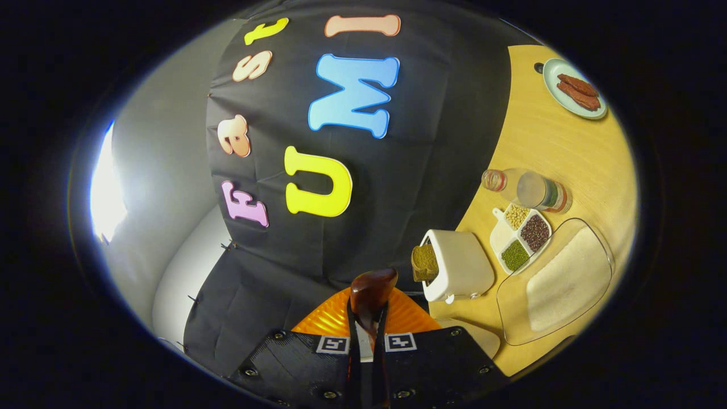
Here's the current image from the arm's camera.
**I want to know how far the dark spoon at [372, 289] is from point [272, 154]. Use millimetres. Format: JSON**
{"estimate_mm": 771}

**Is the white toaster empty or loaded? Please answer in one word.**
Loaded

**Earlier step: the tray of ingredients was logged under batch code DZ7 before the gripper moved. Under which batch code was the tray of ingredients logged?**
Batch code DZ7

**How far back from the lens is point [326, 191], in millimetres? Format: JSON**
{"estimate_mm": 732}

**Work out how far the dark spoon at [372, 289] is from the camera's viewpoint. Use millimetres. Format: JSON**
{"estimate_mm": 91}

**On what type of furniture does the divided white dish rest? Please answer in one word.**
Table

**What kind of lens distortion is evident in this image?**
Strong fisheye distortion

